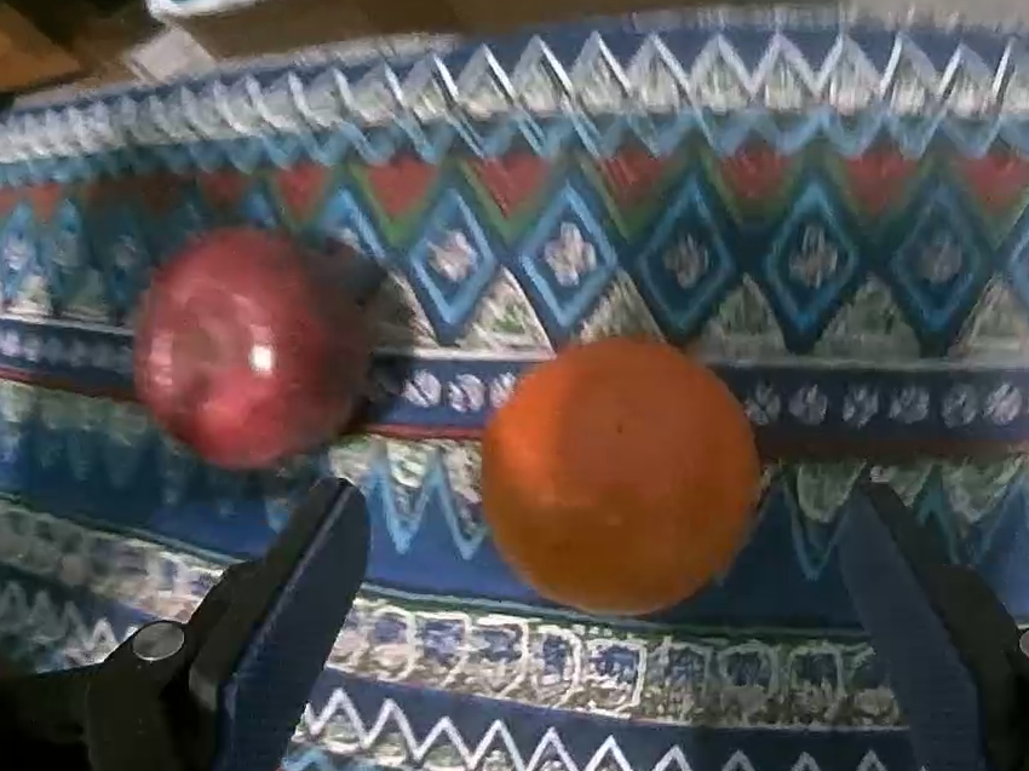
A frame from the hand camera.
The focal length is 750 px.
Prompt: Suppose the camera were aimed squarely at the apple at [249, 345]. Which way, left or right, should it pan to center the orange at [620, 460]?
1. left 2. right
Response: 2

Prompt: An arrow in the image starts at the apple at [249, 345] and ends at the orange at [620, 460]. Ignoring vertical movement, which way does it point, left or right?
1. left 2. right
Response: 2

